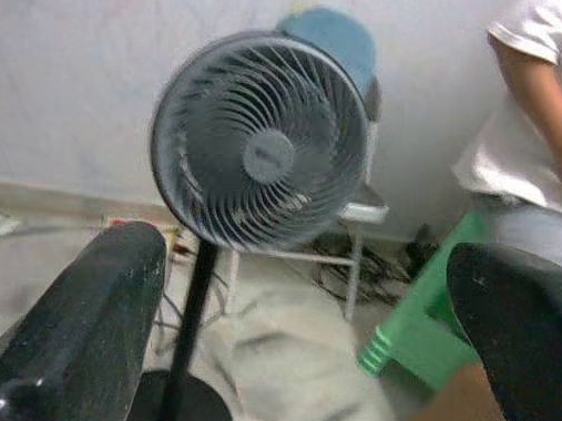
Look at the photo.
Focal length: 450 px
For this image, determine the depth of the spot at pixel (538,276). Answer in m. It's roughly 0.076 m from the lens.
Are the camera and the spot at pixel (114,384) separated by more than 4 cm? yes
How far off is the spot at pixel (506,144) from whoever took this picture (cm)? 94.5 cm or so.
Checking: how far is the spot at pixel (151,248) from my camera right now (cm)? About 8.9 cm from the camera.
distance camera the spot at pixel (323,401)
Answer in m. Estimated at 1.076 m.
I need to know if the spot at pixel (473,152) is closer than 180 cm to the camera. yes
